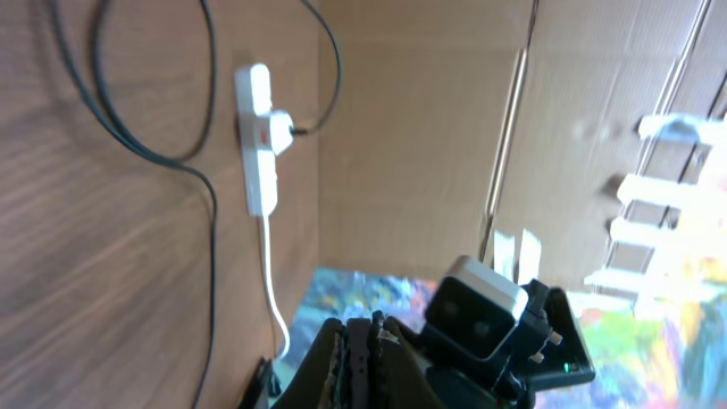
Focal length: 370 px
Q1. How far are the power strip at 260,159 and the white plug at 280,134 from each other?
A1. approx. 4.8 cm

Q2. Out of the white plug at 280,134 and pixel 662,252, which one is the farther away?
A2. pixel 662,252

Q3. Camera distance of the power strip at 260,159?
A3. approx. 50.3 cm

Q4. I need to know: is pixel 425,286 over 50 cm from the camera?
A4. yes

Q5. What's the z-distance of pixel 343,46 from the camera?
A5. approx. 80.2 cm

